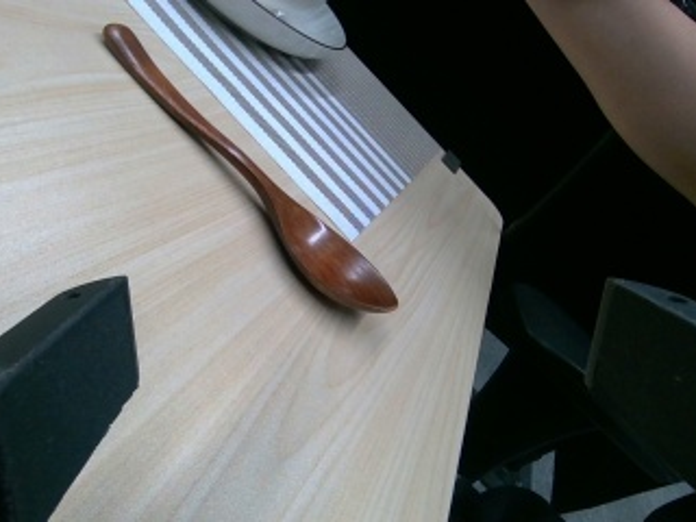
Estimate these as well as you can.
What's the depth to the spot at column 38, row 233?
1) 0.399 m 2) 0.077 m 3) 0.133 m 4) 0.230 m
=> 3) 0.133 m
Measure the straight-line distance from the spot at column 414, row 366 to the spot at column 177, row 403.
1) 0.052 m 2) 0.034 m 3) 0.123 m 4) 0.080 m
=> 3) 0.123 m
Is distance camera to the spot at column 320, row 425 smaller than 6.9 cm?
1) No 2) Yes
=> 1) No
